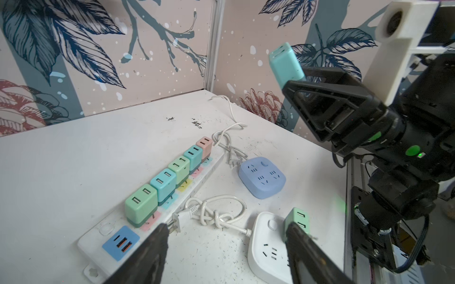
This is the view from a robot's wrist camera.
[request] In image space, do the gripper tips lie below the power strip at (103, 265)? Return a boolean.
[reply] False.
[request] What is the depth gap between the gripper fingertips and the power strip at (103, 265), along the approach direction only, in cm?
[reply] It's 5 centimeters.
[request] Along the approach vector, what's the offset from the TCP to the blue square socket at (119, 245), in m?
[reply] Roughly 0.08 meters.
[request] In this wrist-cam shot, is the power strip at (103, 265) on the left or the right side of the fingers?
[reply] I'd say left.
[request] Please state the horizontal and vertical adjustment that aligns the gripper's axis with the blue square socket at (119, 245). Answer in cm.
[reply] The gripper should go 15 centimeters left and 14 centimeters down.
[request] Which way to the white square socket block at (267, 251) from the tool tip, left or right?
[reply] The white square socket block at (267, 251)? right.
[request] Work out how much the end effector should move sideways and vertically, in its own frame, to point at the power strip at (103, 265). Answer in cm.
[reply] Aligning the claw with the power strip at (103, 265) in the gripper's own frame takes 15 centimeters left and 14 centimeters down.
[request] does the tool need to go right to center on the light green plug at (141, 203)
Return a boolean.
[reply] false
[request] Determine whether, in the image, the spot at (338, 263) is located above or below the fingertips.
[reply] In the image, the spot at (338, 263) is below the fingertips.
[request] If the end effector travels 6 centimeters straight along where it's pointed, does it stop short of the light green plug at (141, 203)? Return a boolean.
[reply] true
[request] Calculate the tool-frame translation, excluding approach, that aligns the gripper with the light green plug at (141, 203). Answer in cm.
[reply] Aligning the claw with the light green plug at (141, 203) in the end effector's frame takes 12 centimeters left and 9 centimeters down.
